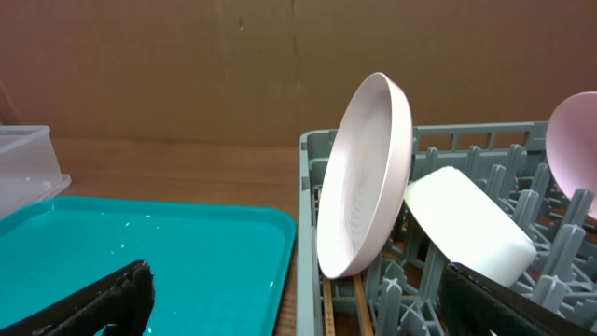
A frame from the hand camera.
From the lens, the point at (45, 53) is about 68.0 centimetres away.
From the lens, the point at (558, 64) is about 47.4 centimetres away.
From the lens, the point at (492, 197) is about 36.3 centimetres away.
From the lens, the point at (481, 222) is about 22.8 centimetres away.
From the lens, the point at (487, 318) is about 7.3 centimetres away.
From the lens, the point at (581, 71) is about 47.2 centimetres away.
